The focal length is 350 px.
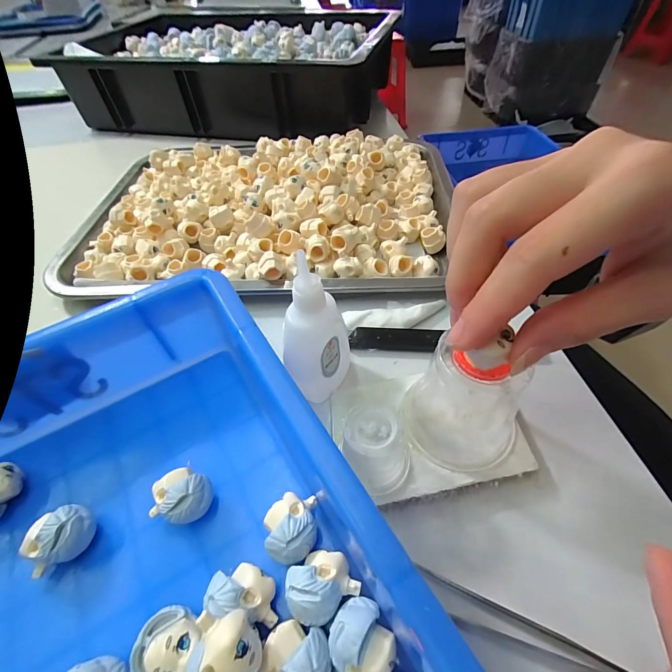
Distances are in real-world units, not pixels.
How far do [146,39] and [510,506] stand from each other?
0.791 metres

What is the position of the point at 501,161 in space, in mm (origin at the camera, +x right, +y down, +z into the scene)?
(360, -379, 766)

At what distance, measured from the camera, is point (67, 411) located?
211 mm

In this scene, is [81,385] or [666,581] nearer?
[666,581]

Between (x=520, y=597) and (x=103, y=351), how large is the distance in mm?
240

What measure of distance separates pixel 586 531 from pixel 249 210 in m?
0.326

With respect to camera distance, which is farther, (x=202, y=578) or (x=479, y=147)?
(x=479, y=147)

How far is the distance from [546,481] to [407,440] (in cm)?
7.2

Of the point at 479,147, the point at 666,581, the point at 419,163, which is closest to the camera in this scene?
the point at 666,581

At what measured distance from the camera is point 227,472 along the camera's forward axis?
0.190 m

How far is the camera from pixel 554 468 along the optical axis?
0.187 m

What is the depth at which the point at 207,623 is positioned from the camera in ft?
0.401

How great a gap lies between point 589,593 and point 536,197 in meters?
0.166

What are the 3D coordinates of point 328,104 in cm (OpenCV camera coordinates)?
(-1.0, -29.5, 44.9)

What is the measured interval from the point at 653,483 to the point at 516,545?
0.080m

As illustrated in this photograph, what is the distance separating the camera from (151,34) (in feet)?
1.849

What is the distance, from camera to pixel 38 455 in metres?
0.202

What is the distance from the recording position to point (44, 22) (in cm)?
95.1

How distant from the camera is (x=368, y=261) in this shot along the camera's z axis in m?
0.279

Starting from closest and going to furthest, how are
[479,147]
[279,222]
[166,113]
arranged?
[279,222] → [166,113] → [479,147]

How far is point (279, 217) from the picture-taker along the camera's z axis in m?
0.290

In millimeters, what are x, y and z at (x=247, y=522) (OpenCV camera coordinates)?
(-44, 93, 175)
